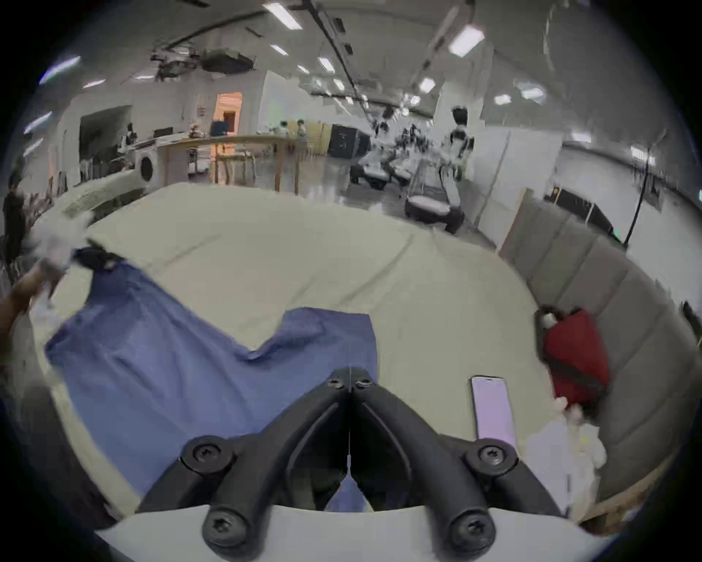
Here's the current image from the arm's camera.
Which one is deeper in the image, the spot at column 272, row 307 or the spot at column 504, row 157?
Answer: spot at column 504, row 157
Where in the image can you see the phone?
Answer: column 491, row 410
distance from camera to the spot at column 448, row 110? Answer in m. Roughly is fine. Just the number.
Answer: 3.76
